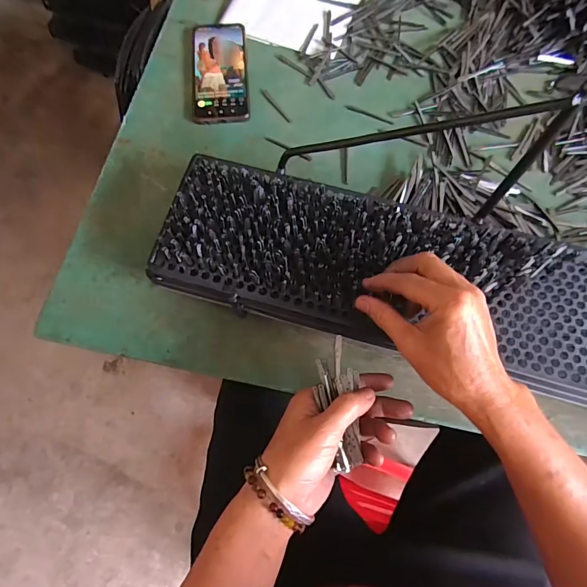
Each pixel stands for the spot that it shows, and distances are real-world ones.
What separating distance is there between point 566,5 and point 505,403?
1.931 ft

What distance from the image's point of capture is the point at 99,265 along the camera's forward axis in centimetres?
44.4

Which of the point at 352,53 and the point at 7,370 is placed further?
the point at 7,370

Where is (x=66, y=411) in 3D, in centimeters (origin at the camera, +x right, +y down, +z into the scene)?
(-59.0, 30.6, 99.5)

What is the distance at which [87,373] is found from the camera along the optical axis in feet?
3.310

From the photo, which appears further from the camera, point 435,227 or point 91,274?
point 91,274

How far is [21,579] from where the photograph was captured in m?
0.884

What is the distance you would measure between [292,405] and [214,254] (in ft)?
0.530

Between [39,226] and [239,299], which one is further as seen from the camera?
[39,226]

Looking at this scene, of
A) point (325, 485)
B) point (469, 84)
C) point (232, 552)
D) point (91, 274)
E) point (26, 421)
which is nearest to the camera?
point (232, 552)

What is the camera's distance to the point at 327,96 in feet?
1.739

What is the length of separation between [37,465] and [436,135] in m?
1.132

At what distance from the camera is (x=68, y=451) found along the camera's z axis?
967mm

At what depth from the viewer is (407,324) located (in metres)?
0.297

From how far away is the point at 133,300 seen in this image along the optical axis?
0.434 meters

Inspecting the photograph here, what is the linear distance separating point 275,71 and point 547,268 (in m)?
0.428

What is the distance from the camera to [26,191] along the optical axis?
1145 millimetres

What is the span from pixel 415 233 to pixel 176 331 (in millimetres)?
270

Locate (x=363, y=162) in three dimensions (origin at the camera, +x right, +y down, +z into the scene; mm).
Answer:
(90, -169, 494)

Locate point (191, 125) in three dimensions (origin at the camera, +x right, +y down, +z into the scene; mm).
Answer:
(-137, -224, 511)

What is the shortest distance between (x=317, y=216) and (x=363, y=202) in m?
0.051

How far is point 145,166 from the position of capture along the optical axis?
1.592ft

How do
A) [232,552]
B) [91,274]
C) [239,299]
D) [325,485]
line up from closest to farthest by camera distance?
[232,552]
[325,485]
[239,299]
[91,274]
